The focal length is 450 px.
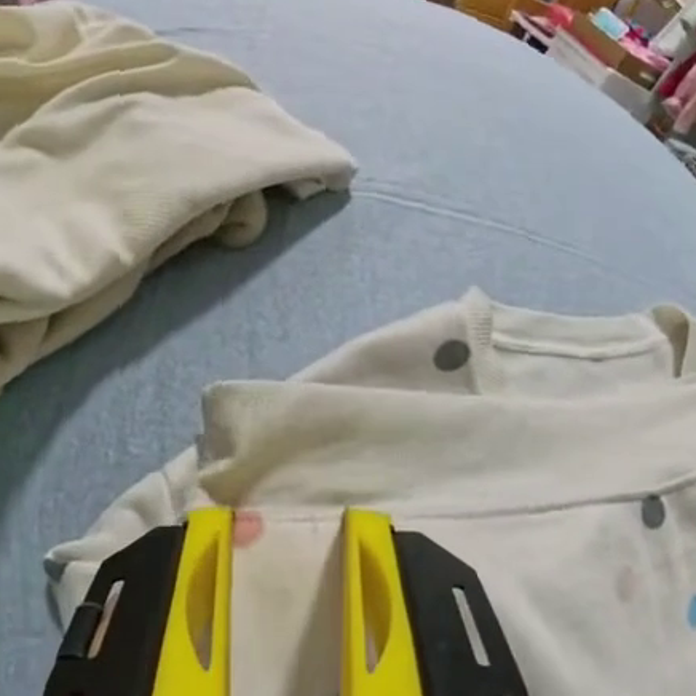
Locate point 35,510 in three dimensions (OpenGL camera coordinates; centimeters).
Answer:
(-14.1, -6.3, -16.2)

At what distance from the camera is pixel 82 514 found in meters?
0.17

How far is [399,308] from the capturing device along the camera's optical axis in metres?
0.27

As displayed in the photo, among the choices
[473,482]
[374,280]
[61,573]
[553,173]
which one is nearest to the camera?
[61,573]

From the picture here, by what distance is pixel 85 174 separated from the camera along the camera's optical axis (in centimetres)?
20.8

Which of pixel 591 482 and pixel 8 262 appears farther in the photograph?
pixel 591 482

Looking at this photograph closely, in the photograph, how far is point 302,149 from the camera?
0.879 feet

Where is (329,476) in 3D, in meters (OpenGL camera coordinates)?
(-0.008, -0.055, -0.190)

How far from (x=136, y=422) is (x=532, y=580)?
19.4 centimetres

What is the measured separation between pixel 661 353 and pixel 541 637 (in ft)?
0.82

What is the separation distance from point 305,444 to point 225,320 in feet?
0.28

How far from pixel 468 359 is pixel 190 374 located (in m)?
0.14

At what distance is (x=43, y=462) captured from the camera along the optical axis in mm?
175

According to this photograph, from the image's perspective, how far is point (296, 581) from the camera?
0.16 m

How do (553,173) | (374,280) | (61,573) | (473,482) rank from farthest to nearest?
(553,173), (374,280), (473,482), (61,573)

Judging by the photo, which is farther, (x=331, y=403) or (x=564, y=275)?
(x=564, y=275)

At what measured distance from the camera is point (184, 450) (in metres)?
0.19

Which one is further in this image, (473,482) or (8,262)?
(473,482)

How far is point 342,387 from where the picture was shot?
207 mm

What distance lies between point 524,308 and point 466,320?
8.0cm

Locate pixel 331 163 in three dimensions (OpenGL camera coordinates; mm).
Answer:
(-7, 113, -277)

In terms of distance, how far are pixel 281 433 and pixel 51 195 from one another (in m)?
0.17

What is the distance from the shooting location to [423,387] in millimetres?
220
